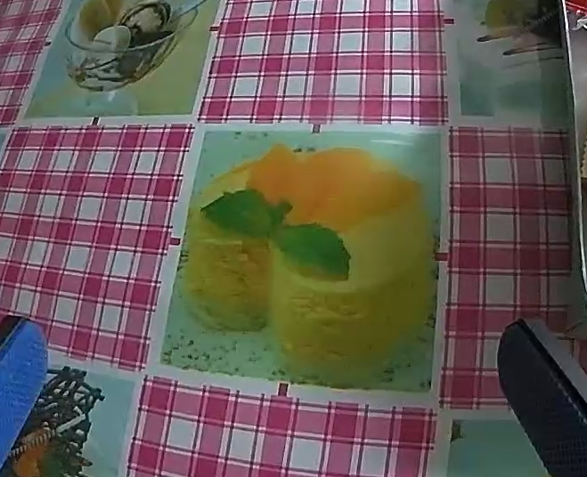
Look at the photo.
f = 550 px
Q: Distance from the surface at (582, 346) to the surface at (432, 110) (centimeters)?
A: 12.5cm
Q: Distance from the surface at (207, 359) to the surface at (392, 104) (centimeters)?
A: 14.2cm
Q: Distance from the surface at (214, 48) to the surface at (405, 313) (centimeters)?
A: 17.3cm
